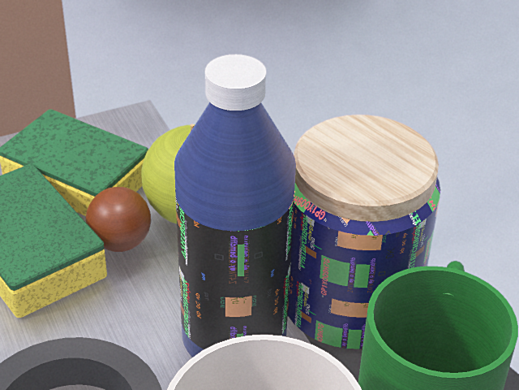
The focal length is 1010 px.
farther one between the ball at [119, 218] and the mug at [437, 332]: the ball
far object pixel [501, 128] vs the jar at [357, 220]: pixel [501, 128]
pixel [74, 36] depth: 2322 mm
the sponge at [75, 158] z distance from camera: 704 mm
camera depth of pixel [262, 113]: 512 mm
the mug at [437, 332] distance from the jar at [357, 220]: 76 mm
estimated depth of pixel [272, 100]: 2146 mm
